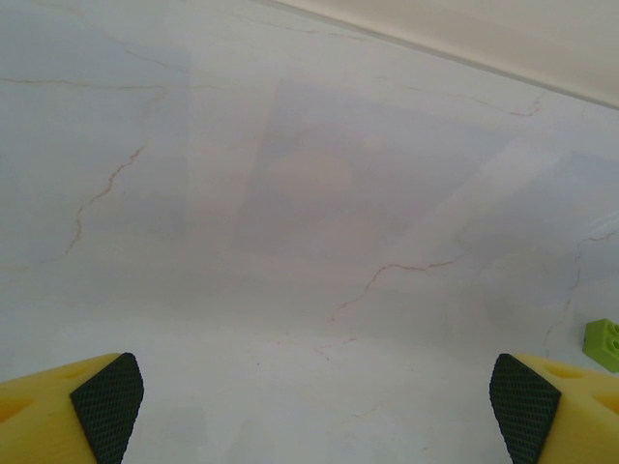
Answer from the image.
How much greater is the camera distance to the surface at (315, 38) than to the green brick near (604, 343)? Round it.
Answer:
0.10 meters
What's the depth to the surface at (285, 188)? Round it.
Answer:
0.31 meters
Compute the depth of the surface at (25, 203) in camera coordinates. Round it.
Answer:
0.25 meters
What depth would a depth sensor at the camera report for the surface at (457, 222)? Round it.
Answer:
0.35 meters
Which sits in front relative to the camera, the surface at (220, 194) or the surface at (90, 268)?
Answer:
The surface at (90, 268)
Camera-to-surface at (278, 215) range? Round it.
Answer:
0.30 meters
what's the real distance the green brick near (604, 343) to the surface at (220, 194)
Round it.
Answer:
0.34 meters
